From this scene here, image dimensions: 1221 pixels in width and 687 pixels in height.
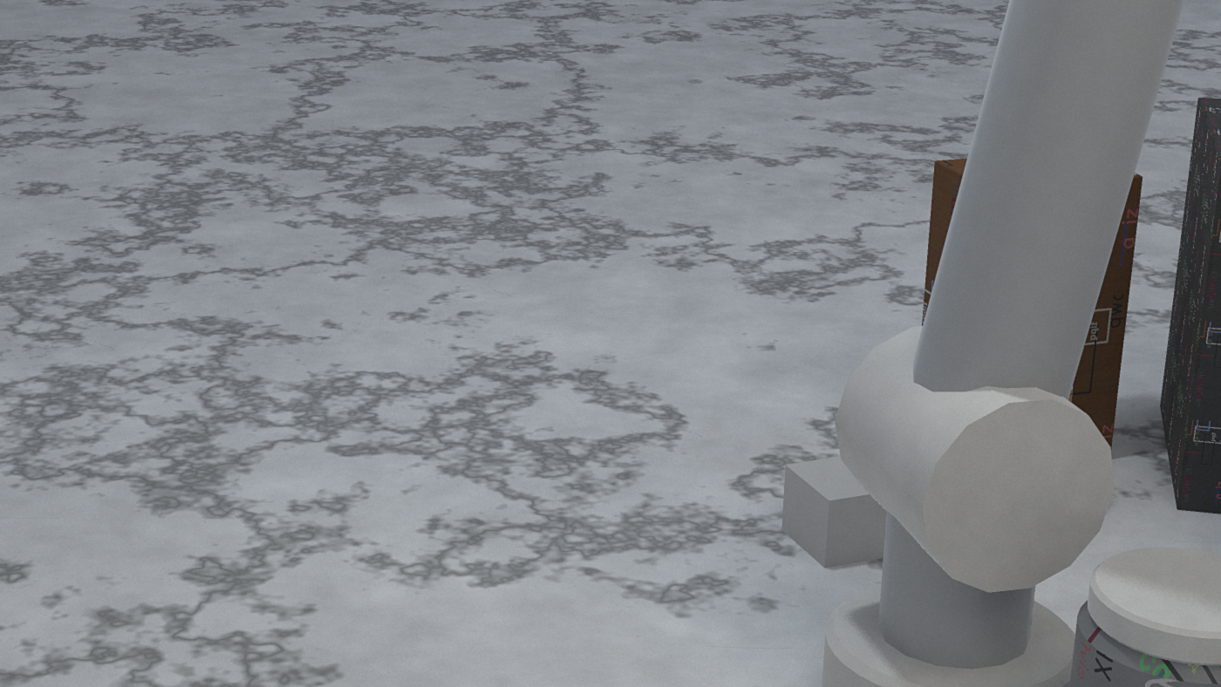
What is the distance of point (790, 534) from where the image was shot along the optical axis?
1.098m

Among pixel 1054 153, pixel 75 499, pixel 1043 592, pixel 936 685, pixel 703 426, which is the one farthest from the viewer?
pixel 703 426

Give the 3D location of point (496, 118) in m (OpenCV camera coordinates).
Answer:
(-0.114, -0.226, 2.003)

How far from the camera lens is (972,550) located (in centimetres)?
85.4

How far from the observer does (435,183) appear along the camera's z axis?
1.768 m

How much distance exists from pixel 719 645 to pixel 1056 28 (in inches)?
13.72

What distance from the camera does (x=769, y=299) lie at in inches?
58.45

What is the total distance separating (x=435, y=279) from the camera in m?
1.513

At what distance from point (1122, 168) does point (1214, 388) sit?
0.325 metres

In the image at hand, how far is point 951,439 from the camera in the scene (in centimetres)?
83.5

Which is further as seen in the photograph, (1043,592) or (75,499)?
(75,499)

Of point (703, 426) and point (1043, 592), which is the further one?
point (703, 426)

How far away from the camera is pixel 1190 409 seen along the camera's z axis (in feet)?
3.683

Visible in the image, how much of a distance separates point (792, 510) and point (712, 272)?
0.474 meters

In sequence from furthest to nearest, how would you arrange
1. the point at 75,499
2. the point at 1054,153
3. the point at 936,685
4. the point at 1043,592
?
the point at 75,499
the point at 1043,592
the point at 936,685
the point at 1054,153

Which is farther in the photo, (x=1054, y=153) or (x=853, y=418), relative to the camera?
(x=853, y=418)

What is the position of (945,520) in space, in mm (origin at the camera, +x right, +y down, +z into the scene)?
(142, 75, 845)

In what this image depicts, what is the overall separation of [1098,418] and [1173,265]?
430 mm

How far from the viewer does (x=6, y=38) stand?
231.9 centimetres

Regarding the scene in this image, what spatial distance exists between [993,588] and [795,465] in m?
0.242

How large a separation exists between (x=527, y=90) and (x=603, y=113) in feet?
0.425

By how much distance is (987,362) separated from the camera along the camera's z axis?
84.9cm

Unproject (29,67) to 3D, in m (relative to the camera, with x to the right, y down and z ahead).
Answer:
(-0.634, -0.301, 2.177)
